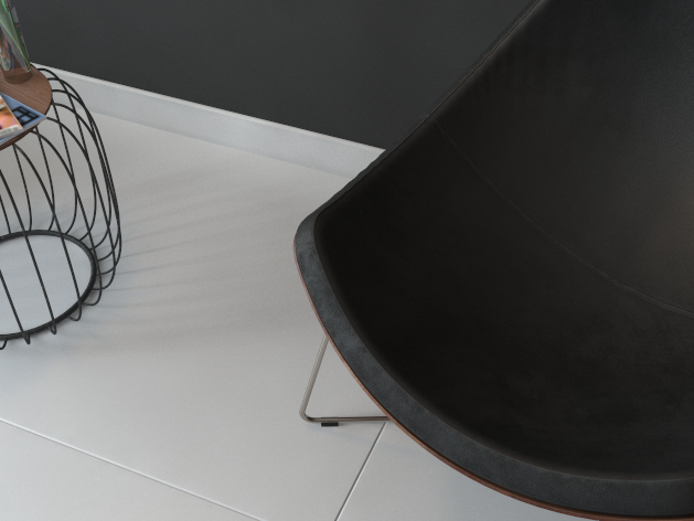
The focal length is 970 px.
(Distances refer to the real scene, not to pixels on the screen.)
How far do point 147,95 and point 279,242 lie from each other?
1.79 ft

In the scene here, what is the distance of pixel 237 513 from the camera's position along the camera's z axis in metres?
1.61

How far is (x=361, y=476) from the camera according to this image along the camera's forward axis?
1649mm

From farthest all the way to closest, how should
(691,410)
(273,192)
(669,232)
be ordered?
(273,192)
(669,232)
(691,410)

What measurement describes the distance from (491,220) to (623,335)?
0.92ft

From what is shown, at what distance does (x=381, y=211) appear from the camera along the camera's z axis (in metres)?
1.52

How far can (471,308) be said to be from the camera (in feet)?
4.94

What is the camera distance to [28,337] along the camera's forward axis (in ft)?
6.20

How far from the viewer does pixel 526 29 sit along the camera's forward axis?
1.58 meters

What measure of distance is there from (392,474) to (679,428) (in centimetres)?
54

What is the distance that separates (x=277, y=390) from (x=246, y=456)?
0.48ft

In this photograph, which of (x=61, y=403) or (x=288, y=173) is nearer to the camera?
(x=61, y=403)

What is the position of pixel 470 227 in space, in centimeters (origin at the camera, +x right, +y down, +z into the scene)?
(20, -5, 158)

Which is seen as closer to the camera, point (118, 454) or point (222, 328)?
point (118, 454)

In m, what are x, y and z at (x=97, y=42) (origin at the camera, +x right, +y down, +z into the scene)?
(-0.59, -0.51, 2.29)

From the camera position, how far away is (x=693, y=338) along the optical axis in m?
1.42

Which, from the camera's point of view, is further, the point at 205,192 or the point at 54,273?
the point at 205,192

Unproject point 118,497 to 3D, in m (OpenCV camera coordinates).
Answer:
(-0.37, 0.39, 1.64)

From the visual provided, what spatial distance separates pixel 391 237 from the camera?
1.51 m

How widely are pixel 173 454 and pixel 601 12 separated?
103cm

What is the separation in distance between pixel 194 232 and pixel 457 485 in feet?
2.69

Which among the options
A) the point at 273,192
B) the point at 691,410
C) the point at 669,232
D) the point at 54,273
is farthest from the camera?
the point at 273,192

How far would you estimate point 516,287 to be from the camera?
1545mm
